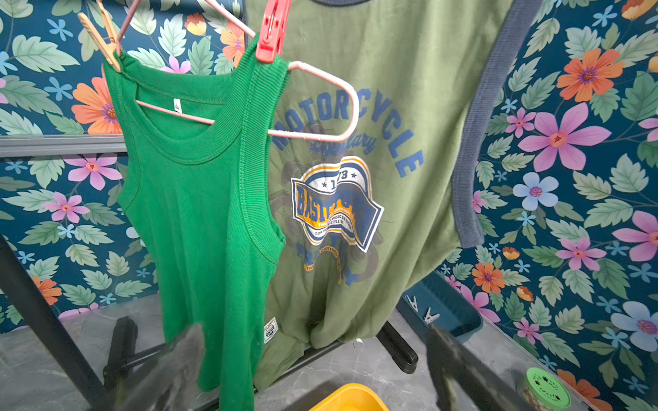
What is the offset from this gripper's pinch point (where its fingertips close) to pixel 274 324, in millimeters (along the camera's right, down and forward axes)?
(-77, 145, 311)

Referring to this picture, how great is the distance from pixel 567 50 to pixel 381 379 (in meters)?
0.773

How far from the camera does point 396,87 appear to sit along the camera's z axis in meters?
0.233

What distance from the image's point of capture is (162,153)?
271 mm

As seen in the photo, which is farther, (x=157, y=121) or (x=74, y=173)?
(x=74, y=173)

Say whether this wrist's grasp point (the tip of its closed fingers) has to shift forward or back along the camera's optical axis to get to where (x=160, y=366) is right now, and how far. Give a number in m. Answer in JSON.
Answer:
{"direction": "back", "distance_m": 0.026}

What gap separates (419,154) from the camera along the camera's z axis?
25.1 cm

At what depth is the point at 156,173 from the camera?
293mm

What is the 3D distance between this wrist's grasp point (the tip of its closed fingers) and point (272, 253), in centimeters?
19.6

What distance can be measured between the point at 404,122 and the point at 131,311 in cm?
73.5

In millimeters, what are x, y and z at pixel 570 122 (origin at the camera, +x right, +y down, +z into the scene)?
(558, -175, 505)

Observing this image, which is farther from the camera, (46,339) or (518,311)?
(518,311)

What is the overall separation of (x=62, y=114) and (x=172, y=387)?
589 millimetres

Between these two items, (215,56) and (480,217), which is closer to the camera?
(215,56)

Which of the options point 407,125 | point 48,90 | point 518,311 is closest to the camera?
point 407,125

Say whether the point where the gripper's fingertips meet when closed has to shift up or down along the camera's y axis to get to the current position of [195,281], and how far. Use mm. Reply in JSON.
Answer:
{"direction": "down", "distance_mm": 48}

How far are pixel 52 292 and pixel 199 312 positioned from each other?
476 millimetres

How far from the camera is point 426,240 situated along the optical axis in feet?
1.067

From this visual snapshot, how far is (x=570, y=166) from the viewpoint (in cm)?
51.5

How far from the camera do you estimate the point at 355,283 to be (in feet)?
1.128

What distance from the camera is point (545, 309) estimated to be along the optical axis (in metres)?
0.590

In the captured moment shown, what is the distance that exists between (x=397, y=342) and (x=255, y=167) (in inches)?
19.96

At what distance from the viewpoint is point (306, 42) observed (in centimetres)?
22.2

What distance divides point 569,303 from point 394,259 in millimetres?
556

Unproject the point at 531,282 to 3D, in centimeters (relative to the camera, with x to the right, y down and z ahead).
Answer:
(56.5, 18.8, 60.5)

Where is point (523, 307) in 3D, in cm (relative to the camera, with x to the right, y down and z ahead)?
(56.5, 25.9, 62.6)

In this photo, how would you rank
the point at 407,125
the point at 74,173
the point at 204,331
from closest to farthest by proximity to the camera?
1. the point at 407,125
2. the point at 204,331
3. the point at 74,173
